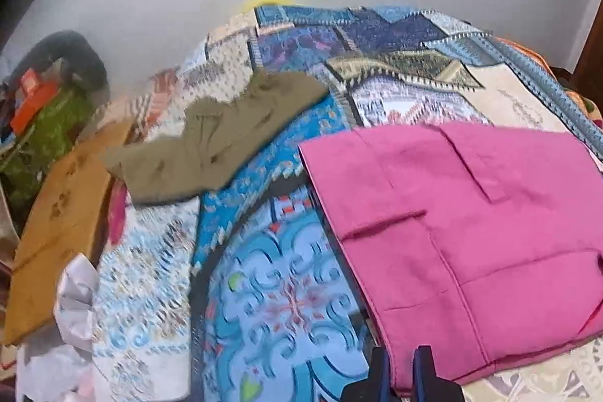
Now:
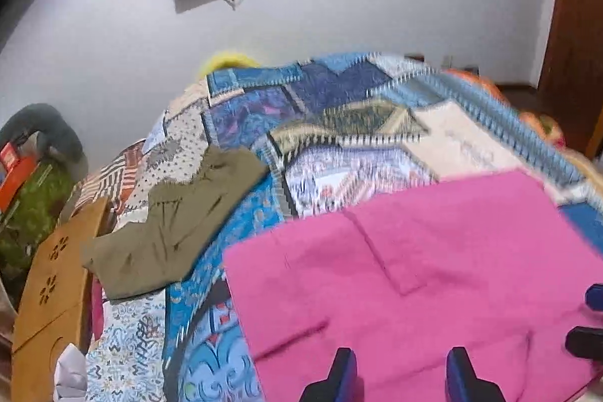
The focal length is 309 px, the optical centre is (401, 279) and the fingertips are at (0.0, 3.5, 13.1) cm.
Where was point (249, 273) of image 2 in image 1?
[333, 161]
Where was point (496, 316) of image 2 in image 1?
[570, 235]
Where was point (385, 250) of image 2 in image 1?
[474, 162]
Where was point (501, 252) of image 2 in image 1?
[564, 190]
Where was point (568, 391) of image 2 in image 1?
out of view
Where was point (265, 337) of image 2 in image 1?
[357, 217]
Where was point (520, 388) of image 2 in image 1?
out of view
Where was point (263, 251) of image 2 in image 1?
[347, 145]
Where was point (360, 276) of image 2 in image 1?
[450, 180]
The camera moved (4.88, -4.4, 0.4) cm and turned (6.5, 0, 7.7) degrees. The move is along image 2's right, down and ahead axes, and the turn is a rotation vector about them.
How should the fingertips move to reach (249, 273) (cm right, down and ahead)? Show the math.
In image 1: (333, 161)
Lens distortion: too large to triangulate
Estimated depth ≈ 18.9 cm
Right of the camera ≈ -10.2 cm
Down from the camera ≈ -0.4 cm
Offset = (right, down, depth) - fingertips = (-10.2, -0.4, 18.9) - (0.0, 3.5, 13.1) = (-10.2, -3.9, 5.8) cm
Would closing now pinch that exact spot? no
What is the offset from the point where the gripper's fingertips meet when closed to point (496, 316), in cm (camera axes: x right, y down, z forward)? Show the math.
In image 1: (570, 235)
Lens distortion: too large to triangulate
Estimated depth ≈ 17.6 cm
Right of the camera ≈ 5.6 cm
Down from the camera ≈ 2.2 cm
Offset = (right, down, depth) - fingertips = (5.6, 2.2, 17.6) - (0.0, 3.5, 13.1) = (5.6, -1.3, 4.5) cm
Would closing now pinch that exact spot? no
